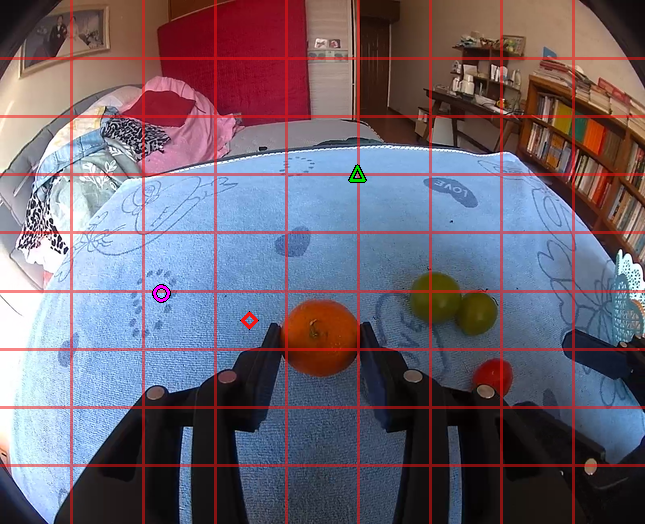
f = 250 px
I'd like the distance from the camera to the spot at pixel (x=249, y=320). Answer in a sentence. The distance between the camera and the spot at pixel (x=249, y=320) comes out to 15.8 centimetres.
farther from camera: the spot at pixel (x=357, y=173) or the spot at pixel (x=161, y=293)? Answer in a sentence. For the spot at pixel (x=357, y=173) versus the spot at pixel (x=161, y=293), the deeper object is the spot at pixel (x=357, y=173).
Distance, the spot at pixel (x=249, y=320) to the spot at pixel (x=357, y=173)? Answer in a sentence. Going straight from the spot at pixel (x=249, y=320) to the spot at pixel (x=357, y=173) covers 24.0 centimetres.
